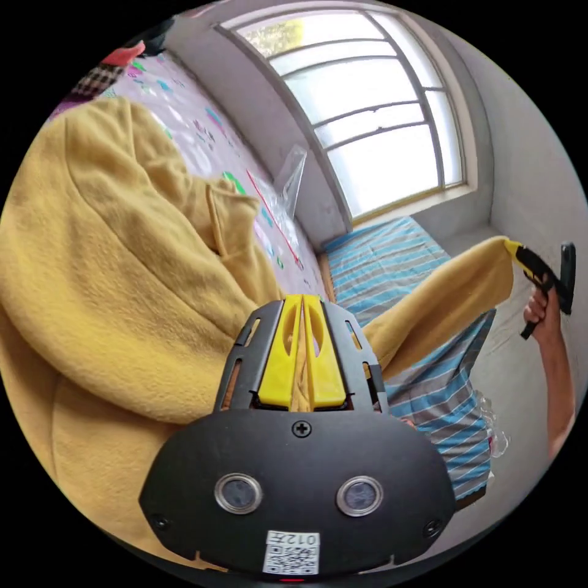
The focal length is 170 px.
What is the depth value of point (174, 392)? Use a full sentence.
From the viewpoint of this photo, point (174, 392) is 9.8 centimetres away.
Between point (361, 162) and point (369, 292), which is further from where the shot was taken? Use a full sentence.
Checking point (369, 292) against point (361, 162), the farther from the camera turns out to be point (361, 162).
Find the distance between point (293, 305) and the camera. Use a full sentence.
In this image, the depth of point (293, 305) is roughly 11.1 centimetres.
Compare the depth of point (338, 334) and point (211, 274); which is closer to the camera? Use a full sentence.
When point (338, 334) and point (211, 274) are compared by distance to the camera, the closer is point (338, 334).
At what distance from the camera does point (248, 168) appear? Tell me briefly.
From the lens, point (248, 168) is about 67.7 centimetres away.
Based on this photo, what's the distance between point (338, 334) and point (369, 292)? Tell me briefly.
The Euclidean distance from point (338, 334) to point (369, 292) measures 109.2 centimetres.
